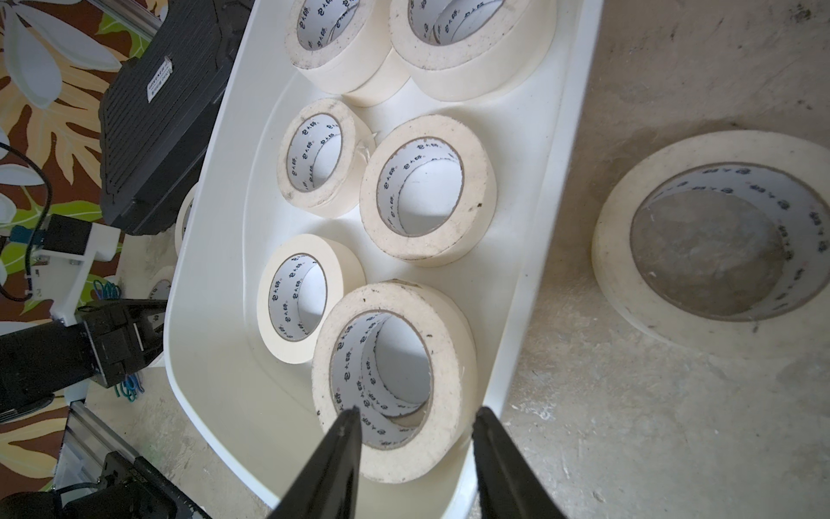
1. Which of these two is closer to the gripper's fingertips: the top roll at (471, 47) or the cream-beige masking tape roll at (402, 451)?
the cream-beige masking tape roll
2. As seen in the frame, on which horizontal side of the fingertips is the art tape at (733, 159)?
right
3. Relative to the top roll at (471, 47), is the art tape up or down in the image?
down
